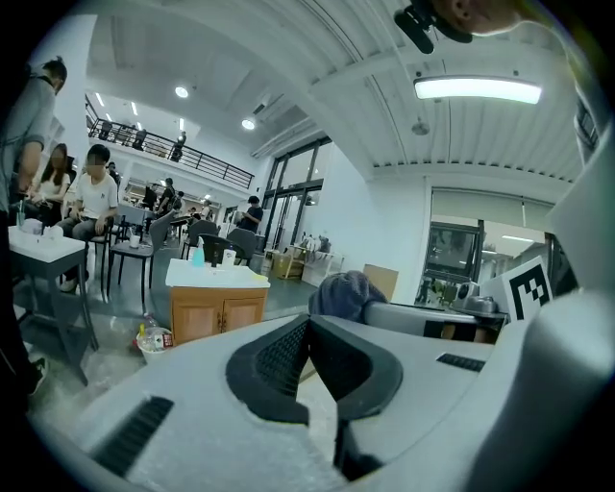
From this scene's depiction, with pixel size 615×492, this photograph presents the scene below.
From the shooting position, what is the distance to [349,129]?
5.851 ft

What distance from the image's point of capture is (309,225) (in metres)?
4.162

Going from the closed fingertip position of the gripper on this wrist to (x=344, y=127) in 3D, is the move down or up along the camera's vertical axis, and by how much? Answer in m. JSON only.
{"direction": "up", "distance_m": 1.698}

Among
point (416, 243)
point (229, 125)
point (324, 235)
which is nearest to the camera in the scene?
point (416, 243)

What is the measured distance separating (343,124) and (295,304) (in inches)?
102.20

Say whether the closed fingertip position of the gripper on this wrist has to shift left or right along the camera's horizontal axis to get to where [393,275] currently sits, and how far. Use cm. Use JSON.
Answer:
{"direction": "right", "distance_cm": 144.7}

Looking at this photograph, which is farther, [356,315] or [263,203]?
[263,203]

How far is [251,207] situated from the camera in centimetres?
306.9

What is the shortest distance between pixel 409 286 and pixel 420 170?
2.004 metres

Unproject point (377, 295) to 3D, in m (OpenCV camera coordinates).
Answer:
(0.077, 0.059, 0.144)

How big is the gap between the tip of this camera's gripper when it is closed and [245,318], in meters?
0.975

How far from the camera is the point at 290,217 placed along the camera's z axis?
4.852 metres

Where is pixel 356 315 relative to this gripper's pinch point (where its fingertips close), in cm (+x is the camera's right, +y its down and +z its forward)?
(4.4, 2.2, 2.5)

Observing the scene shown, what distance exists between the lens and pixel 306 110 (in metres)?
1.409

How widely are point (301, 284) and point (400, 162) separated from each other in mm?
3088

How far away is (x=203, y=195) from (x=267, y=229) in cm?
335.5

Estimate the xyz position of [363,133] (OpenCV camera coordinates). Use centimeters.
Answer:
(87.9, -168.0, 183.1)

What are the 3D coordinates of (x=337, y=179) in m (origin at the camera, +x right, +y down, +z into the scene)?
(0.775, -1.564, 3.385)

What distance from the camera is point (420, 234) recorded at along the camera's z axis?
2011 mm

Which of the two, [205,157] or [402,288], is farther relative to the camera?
[205,157]

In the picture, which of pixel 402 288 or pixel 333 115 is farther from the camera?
pixel 402 288

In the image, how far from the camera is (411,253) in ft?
6.754

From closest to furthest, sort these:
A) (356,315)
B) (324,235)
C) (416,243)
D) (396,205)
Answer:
(356,315)
(416,243)
(396,205)
(324,235)

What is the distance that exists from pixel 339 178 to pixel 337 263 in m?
2.117

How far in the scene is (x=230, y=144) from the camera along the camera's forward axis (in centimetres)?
550.4

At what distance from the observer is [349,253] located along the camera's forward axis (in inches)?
111.51

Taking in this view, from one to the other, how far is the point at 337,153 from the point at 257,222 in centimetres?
281.5
